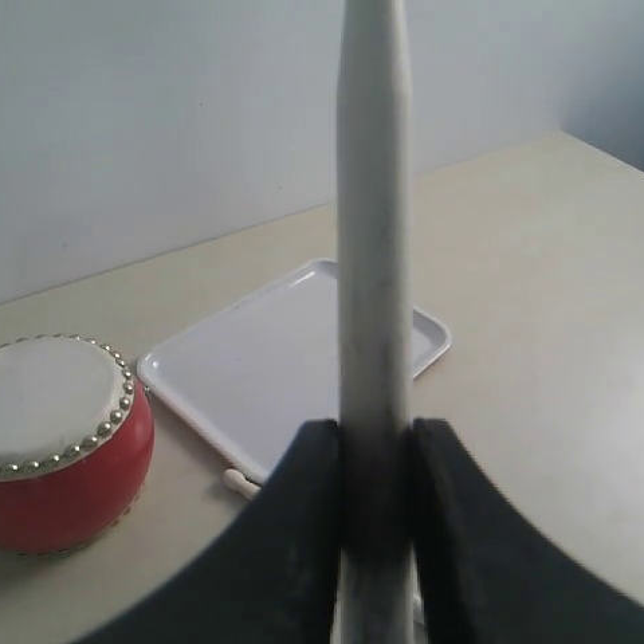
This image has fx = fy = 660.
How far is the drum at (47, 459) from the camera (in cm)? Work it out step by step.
Real size ≈ 14.4 cm
Opposite edges: (47, 337), (47, 552)
Size in pixels = 552 − 337 = 215 px
Distance = focal length × real size / size in pixels = 660 × 14.4 / 215 = 44.2 cm
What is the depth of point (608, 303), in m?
0.741
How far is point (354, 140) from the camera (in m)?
0.105
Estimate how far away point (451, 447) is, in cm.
10.3
